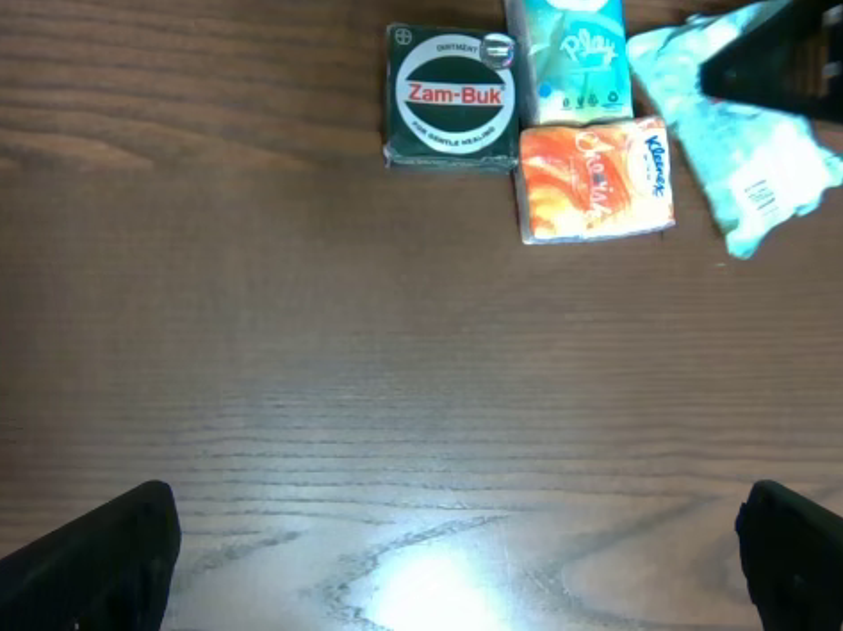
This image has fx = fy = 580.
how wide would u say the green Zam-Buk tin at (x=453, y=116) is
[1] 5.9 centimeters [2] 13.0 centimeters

[1]

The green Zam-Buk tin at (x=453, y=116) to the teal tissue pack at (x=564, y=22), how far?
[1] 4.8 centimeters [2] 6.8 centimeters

[2]

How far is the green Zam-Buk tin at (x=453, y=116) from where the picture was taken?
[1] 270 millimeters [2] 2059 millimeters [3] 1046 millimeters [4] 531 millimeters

[1]

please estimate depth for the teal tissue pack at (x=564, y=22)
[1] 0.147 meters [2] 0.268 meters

[2]

